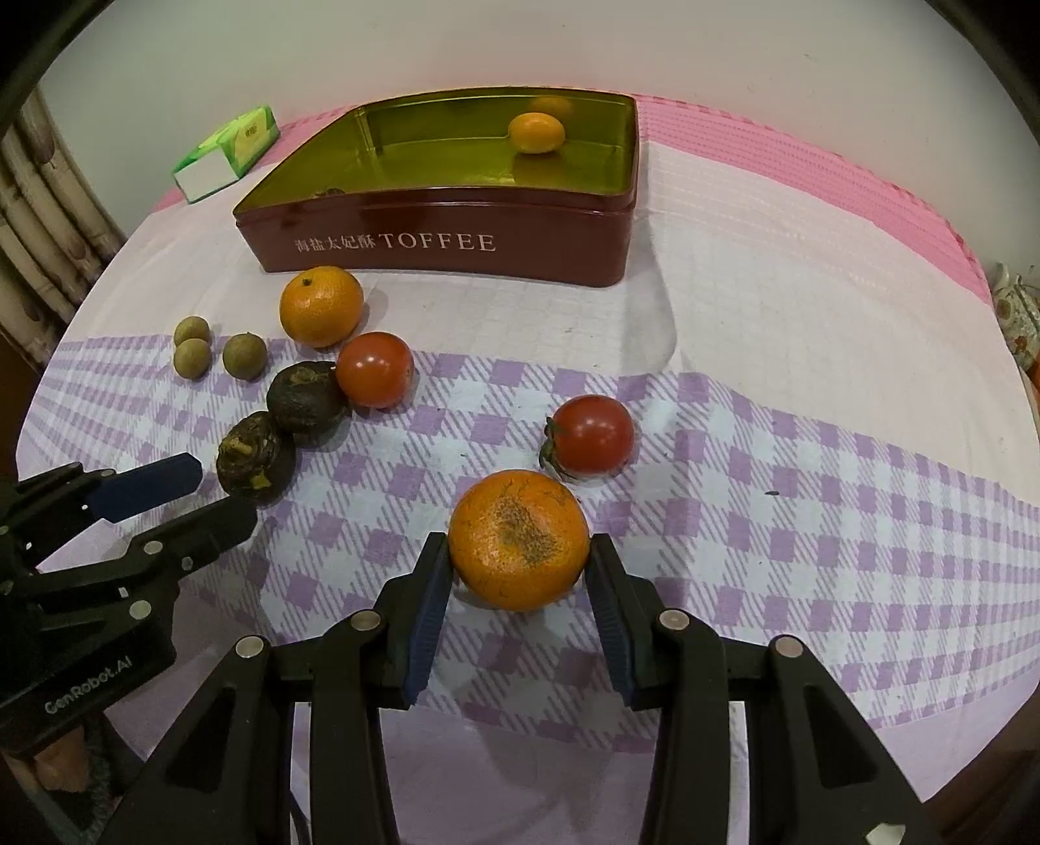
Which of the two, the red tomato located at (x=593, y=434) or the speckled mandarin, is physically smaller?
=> The red tomato
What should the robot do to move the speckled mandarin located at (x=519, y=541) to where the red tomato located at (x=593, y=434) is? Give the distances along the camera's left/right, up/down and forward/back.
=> Right by 2.3 cm, then up by 2.9 cm, then forward by 2.1 cm
